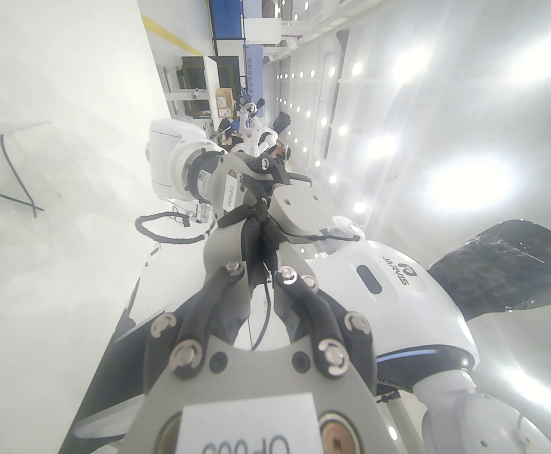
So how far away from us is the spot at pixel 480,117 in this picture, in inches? 106in from the camera.
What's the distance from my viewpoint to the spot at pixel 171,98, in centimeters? 184cm or so.
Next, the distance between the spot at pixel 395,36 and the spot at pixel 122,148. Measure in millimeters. approx 5462mm
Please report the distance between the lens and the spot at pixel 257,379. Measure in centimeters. Its depth is about 6cm.
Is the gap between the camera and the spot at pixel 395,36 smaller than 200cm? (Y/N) N
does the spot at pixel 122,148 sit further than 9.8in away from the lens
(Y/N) Y
